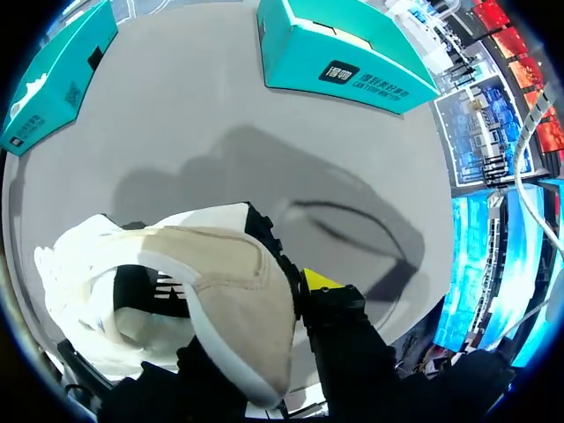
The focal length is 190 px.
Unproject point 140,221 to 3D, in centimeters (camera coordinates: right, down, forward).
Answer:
(-20.5, 2.7, 20.5)

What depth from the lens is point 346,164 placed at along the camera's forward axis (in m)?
0.315

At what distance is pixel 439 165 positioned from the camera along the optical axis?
0.445 m

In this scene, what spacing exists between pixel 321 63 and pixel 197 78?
0.672 ft

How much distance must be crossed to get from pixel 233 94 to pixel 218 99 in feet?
0.085

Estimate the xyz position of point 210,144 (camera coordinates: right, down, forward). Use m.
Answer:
(-0.109, -0.084, 0.246)

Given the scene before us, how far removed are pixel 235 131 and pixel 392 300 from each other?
0.463m

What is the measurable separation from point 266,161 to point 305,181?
67 millimetres

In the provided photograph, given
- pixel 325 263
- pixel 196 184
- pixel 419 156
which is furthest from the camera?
pixel 419 156

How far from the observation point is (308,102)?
0.994 feet

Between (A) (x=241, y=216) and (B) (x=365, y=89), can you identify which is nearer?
(A) (x=241, y=216)

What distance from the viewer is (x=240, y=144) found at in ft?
0.853

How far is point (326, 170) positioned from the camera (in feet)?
0.988

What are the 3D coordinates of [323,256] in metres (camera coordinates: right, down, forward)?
(0.061, 0.085, 0.287)

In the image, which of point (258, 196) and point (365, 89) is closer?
point (258, 196)

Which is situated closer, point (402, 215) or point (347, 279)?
point (347, 279)

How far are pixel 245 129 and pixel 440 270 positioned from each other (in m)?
0.663

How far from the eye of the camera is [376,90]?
0.289 meters

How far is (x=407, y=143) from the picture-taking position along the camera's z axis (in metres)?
0.388

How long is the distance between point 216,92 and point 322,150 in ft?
0.673

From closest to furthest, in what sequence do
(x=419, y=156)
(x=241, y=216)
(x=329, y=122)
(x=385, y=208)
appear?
1. (x=241, y=216)
2. (x=329, y=122)
3. (x=385, y=208)
4. (x=419, y=156)

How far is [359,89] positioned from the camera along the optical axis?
291 mm

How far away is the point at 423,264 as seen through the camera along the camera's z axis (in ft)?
1.246
